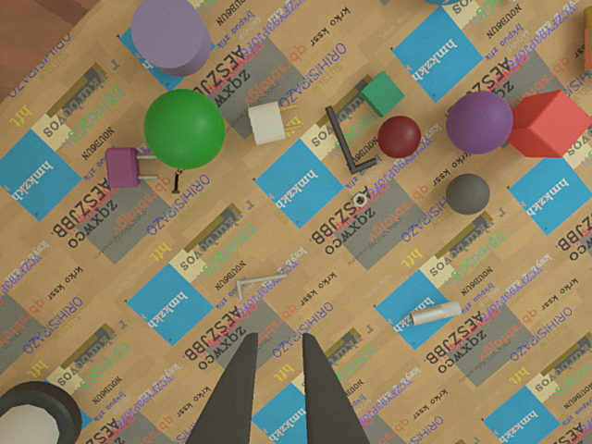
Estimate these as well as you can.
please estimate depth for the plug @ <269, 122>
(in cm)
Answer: 39.7
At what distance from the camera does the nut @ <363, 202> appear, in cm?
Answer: 42.9
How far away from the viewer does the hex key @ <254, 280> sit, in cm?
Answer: 44.0
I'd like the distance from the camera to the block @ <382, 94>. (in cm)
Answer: 40.4
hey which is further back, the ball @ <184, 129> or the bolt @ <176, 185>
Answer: bolt
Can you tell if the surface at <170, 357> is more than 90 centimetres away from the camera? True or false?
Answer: false
